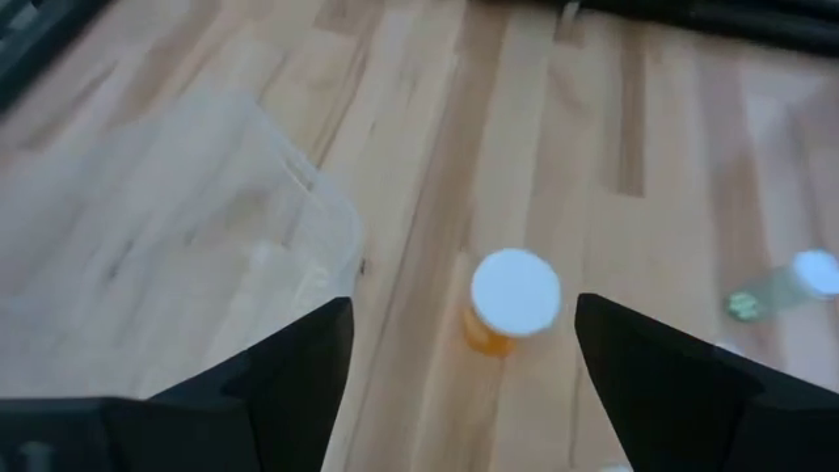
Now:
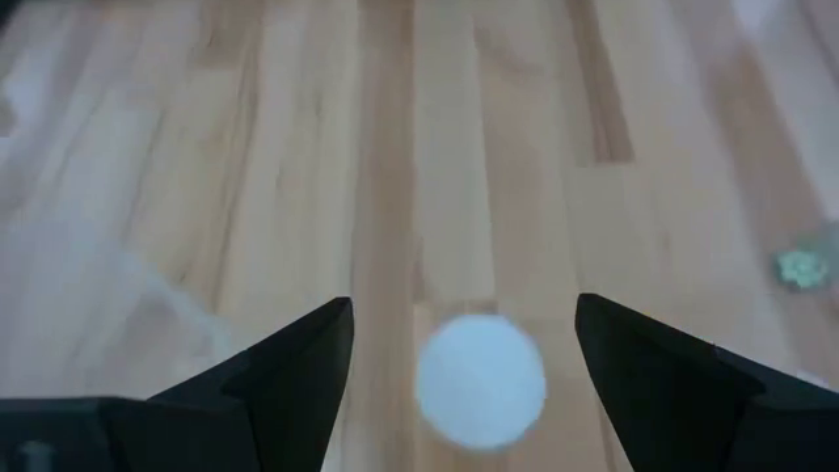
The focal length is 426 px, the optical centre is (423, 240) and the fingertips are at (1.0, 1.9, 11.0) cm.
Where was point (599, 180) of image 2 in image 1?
[615, 203]
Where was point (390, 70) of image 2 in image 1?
[476, 76]
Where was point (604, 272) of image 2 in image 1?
[604, 268]
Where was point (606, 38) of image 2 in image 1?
[647, 103]
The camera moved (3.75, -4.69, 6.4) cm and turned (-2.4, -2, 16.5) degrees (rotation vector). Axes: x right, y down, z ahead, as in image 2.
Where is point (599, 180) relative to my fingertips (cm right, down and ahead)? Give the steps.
In image 1: (615, 203)
Lens distortion: small
With the camera's turn undone = (615, 203) rotated by (2.4, 2, -16.5) degrees = (613, 128)
Shift in y = 128 - 180 = -52 px
Pixels from centre = 128 - 240 = -112 px
Depth = (focal length * move down - pixels from centre * move ahead) / shift = (426 * (-4.69) - (-112) * 6.4) / (-52) = (-1997.94 - (-716.8)) / (-52) = -1281.14 / (-52) = 24.6 cm
Right of the camera = (x - centre x) * depth / focal length = (599 - 423) * 24.6 / 426 = 10.2 cm
Down from the camera = (y - centre y) * depth / focal length = (180 - 240) * 24.6 / 426 = -3.5 cm
Offset = (right, down, depth) - fingertips = (10.2, -3.5, 24.6) - (1.0, 1.9, 11.0) = (9.2, -5.4, 13.6) cm
Between the fingers? no
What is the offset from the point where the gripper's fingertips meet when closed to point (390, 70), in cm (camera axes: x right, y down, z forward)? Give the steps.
In image 1: (476, 76)
Lens distortion: small
With the camera's turn undone = (476, 76) rotated by (2.4, 2, -16.5) degrees = (440, 44)
Shift in x = 440 - 390 = 50 px
Pixels from centre = 440 - 423 = 17 px
Depth = (focal length * move right - pixels from centre * move ahead) / shift = (426 * 3.75 - 17 * 6.4) / 50 = (1597.5 - 108.8) / 50 = 1488.7 / 50 = 29.8 cm
Right of the camera = (x - centre x) * depth / focal length = (390 - 423) * 29.8 / 426 = -2.3 cm
Down from the camera = (y - centre y) * depth / focal length = (70 - 240) * 29.8 / 426 = -11.9 cm
Offset = (right, down, depth) - fingertips = (-2.3, -11.9, 29.8) - (1.0, 1.9, 11.0) = (-3.3, -13.8, 18.8) cm
Between the fingers? no
